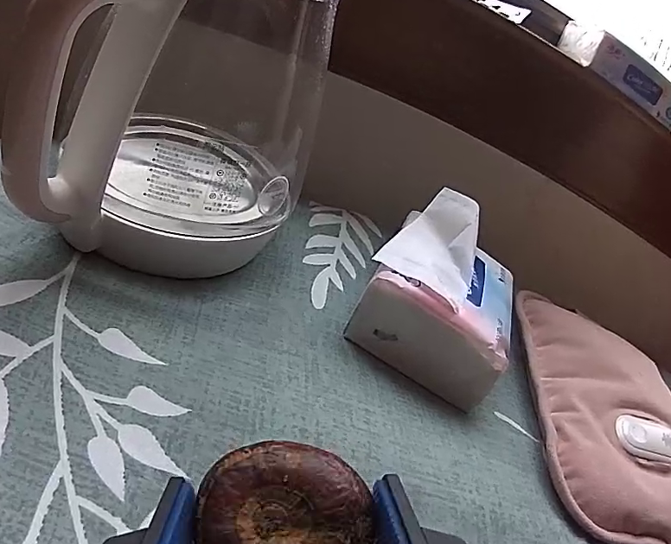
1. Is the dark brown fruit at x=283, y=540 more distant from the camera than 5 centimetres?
Yep
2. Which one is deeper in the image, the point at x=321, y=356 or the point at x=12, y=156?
point at x=321, y=356
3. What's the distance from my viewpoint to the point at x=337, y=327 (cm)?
31.3
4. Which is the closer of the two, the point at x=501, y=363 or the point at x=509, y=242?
point at x=501, y=363
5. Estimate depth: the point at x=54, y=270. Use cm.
24.9
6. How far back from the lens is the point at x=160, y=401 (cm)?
20.7
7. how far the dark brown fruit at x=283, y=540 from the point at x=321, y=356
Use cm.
18.1
